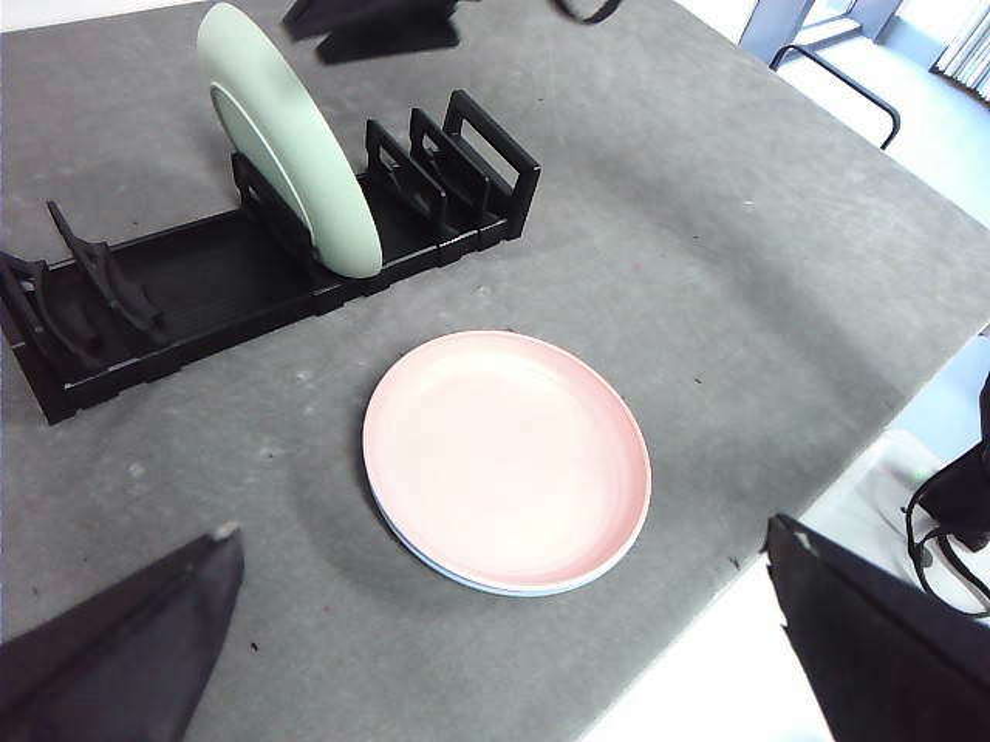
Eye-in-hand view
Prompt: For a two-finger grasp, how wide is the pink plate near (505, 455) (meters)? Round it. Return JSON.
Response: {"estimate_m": 0.20}

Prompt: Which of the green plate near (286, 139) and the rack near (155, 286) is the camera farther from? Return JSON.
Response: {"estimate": "rack"}

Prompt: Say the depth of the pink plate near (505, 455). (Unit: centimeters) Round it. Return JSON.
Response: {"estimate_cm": 51}

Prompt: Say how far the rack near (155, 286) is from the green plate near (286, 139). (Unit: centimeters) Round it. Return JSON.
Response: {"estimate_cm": 19}

